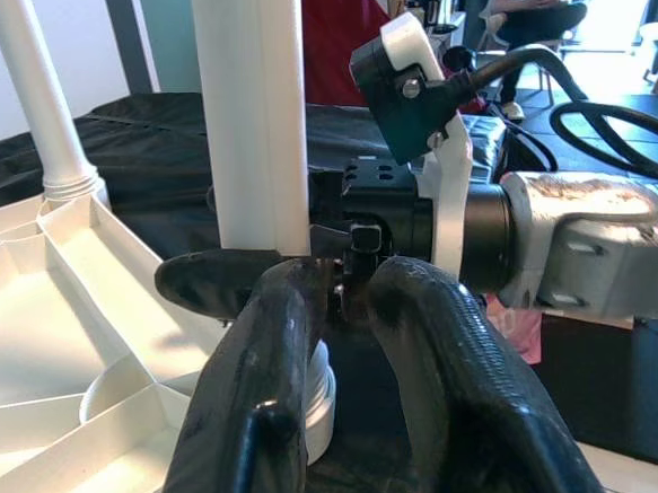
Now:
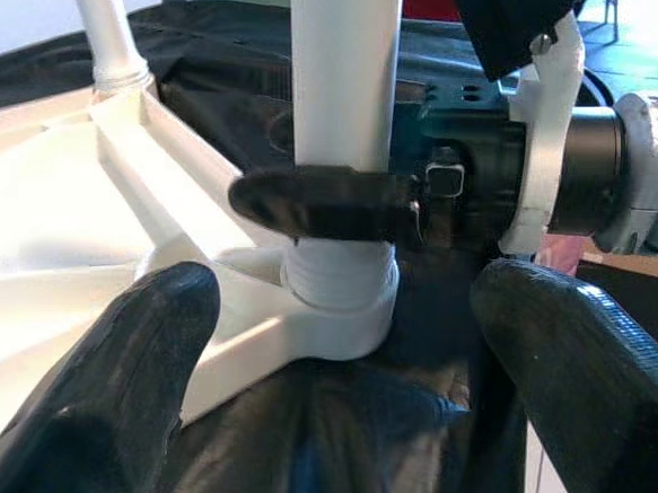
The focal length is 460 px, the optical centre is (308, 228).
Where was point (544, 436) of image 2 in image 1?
on the gripper
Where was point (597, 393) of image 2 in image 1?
on the gripper
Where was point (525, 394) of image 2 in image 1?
on the gripper
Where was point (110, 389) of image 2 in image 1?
on the gripper
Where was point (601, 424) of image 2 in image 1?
on the gripper
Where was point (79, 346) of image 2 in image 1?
on the gripper
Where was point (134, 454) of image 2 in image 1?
on the gripper
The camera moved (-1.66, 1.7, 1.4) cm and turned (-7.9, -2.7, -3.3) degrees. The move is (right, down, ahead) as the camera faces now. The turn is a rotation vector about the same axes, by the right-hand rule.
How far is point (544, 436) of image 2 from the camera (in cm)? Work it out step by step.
Same point in image 1: it moves with the camera, so can't triangulate
Depth by eye ≈ 7.9 cm
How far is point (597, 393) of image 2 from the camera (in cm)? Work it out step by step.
Same point in image 1: it moves with the camera, so can't triangulate
Depth by eye ≈ 6.6 cm
